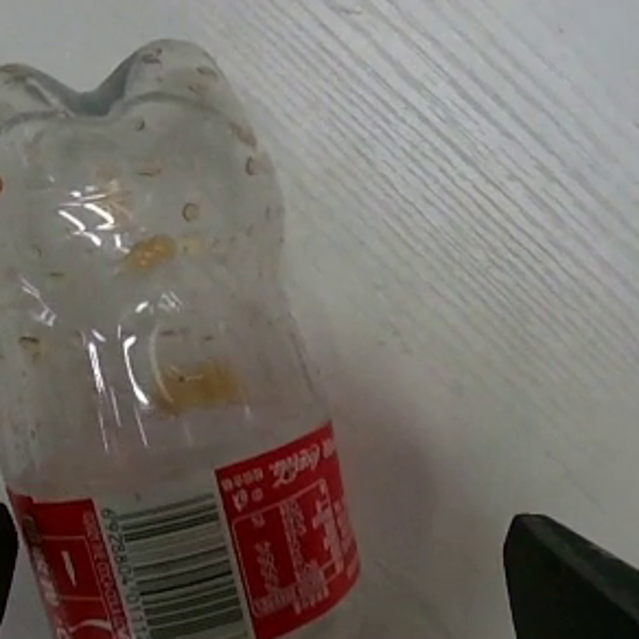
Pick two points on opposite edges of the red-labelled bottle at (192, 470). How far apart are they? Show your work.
Real size ~ 5.8 cm
Opposite edges: (14, 511), (336, 438)
Apparent size = sqrt((336 - 14)**2 + (511 - 438)**2) = 330 px
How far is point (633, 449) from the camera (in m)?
0.192
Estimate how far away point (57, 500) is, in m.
0.140
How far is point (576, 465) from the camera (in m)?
0.194
